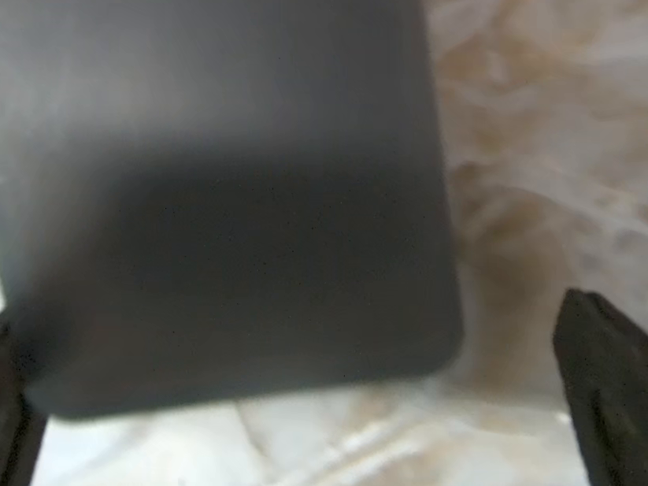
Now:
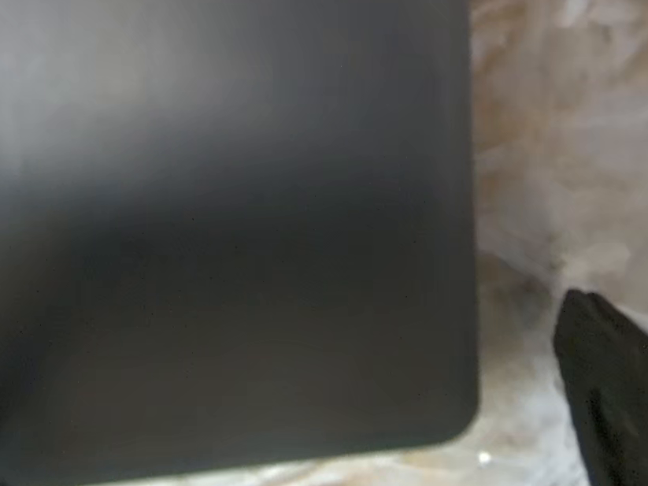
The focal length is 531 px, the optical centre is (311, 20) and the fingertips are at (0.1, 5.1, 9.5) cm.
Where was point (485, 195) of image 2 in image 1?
[520, 135]
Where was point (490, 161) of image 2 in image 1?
[521, 100]
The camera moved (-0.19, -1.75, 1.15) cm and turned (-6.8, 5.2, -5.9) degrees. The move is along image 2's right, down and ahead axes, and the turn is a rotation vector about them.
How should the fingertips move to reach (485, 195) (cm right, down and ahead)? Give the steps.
In image 1: (520, 135)
Lens distortion: small
Without the rotation = (520, 135) rotated by (6.8, -5.2, 5.9) degrees = (454, 85)
Parallax in y = 85 - 195 = -110 px
Pixels from centre = 85 - 20 = 65 px
Depth = (focal length * move down - pixels from centre * move ahead) / parallax = (531 * (-1.75) - 65 * 1.15) / (-110) = (-929.25 - 74.75) / (-110) = -1004 / (-110) = 9.1 cm
Right of the camera ~ 3.0 cm
Down from the camera ~ 2.8 cm
Offset = (right, down, depth) - fingertips = (3.0, 2.8, 9.1) - (0.1, 5.1, 9.5) = (2.9, -2.3, -0.4) cm
Would closing now pinch that exact spot? no
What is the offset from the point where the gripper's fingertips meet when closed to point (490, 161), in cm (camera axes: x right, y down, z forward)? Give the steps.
In image 1: (521, 100)
Lens distortion: small
Without the rotation = (521, 100) rotated by (6.8, -5.2, 5.9) degrees = (459, 53)
Parallax in y = 53 - 161 = -108 px
Pixels from centre = 53 - 20 = 33 px
Depth = (focal length * move down - pixels from centre * move ahead) / parallax = (531 * (-1.75) - 33 * 1.15) / (-108) = (-929.25 - 37.95) / (-108) = -967.2 / (-108) = 9.0 cm
Right of the camera ~ 3.0 cm
Down from the camera ~ 2.2 cm
Offset = (right, down, depth) - fingertips = (3.0, 2.2, 9.0) - (0.1, 5.1, 9.5) = (2.9, -2.9, -0.5) cm
Would closing now pinch that exact spot? no
